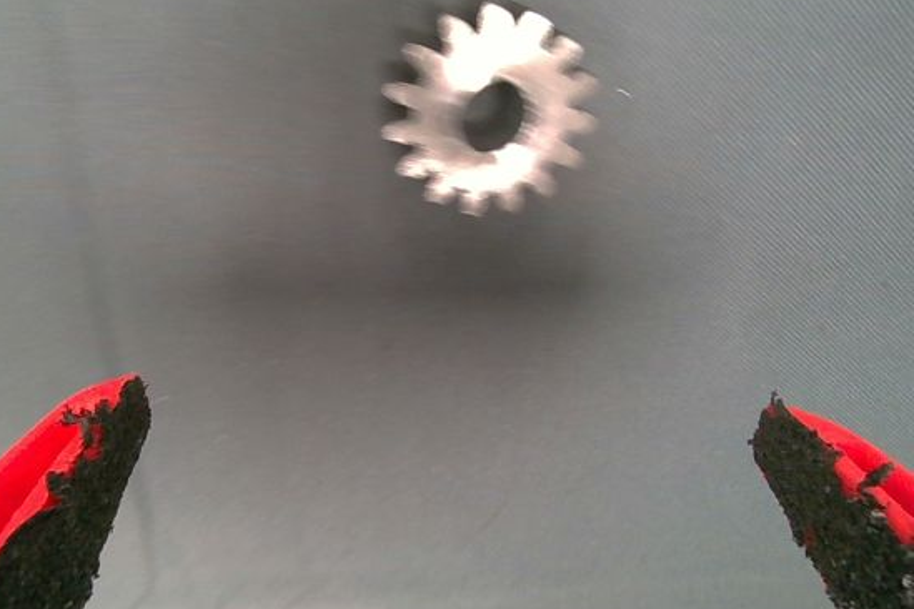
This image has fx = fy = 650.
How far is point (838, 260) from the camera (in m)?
0.184
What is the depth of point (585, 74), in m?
0.128
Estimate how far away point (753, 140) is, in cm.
16.4
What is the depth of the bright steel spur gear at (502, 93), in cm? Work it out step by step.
Real size ≈ 3.8 cm
Opposite edges: (423, 177), (557, 36)
Apparent size = √((557 - 423)² + (177 - 36)²) = 195 px
Distance = focal length · real size / apparent size = 650 · 3.8 / 195 = 12.7 cm
